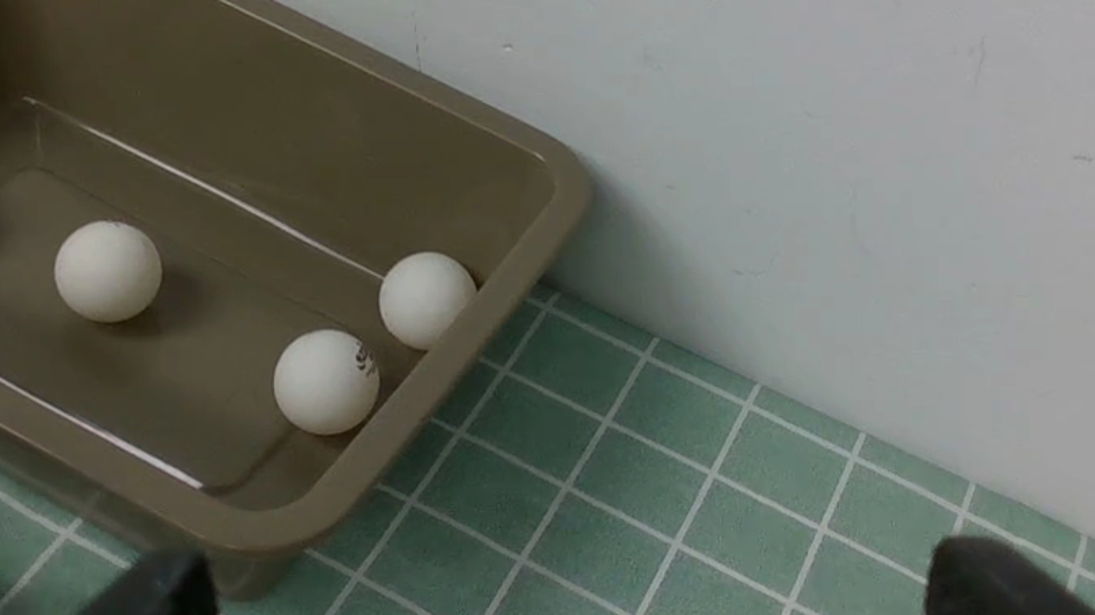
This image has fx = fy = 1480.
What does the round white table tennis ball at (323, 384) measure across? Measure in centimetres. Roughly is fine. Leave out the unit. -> 4
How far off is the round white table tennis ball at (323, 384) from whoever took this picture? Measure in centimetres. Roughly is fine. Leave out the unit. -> 55
